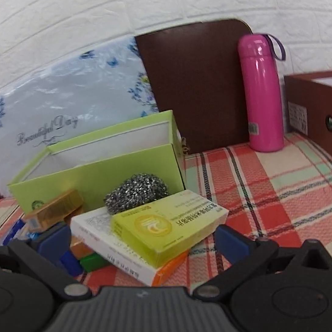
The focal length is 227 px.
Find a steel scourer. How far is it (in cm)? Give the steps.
Position in the image: (137, 190)
Opposite edges: (104, 202), (163, 181)
Apparent span = sqrt((163 - 104)**2 + (202 - 181)**2) = 63 px
Physical span ~ 7.4 cm
Distance = focal length * physical span / apparent span = 227 * 7.4 / 63 = 26.7 cm
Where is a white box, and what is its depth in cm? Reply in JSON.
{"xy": [111, 250], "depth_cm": 20.3}
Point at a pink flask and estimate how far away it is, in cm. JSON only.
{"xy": [261, 92], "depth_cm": 30.9}
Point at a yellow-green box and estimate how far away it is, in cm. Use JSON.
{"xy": [169, 226], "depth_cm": 21.0}
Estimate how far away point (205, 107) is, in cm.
39.4
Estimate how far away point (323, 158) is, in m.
0.265
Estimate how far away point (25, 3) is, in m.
0.341
